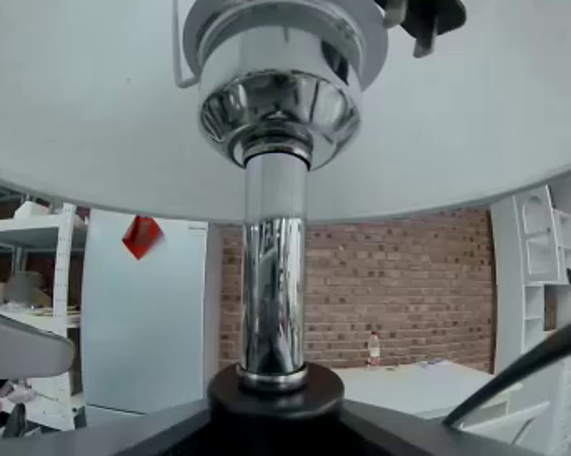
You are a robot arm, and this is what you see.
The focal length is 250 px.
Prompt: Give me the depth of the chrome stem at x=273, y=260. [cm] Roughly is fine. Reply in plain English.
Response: From the look of it, the chrome stem at x=273, y=260 is 8 centimeters from the camera.

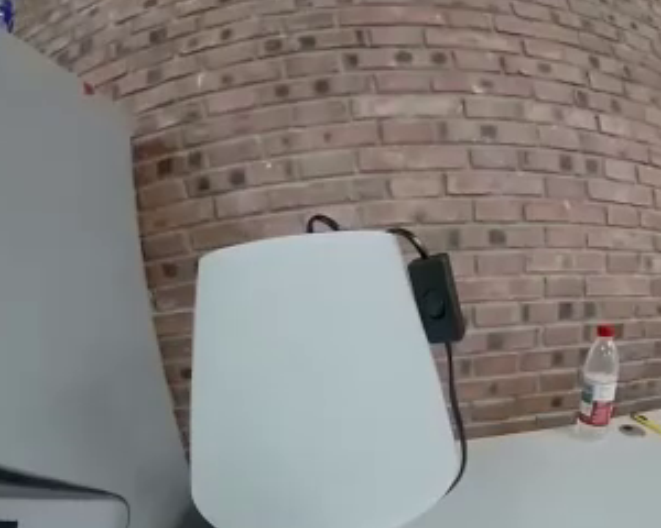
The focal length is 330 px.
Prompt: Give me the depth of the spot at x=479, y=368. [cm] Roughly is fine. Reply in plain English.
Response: From the look of it, the spot at x=479, y=368 is 70 centimeters from the camera.

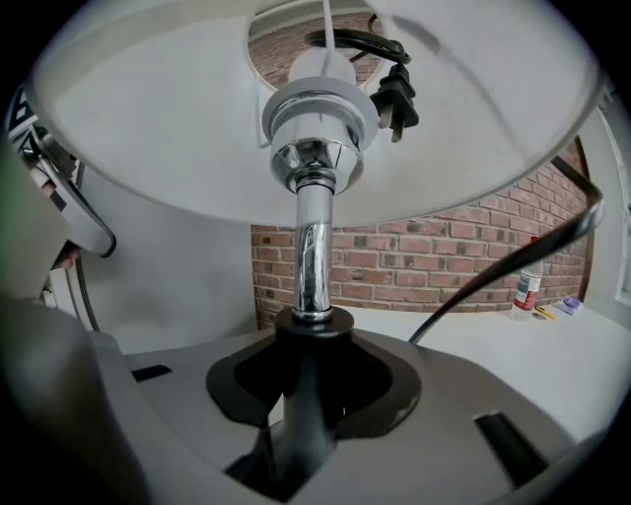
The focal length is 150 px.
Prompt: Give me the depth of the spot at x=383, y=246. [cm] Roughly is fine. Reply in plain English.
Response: From the look of it, the spot at x=383, y=246 is 46 centimeters from the camera.

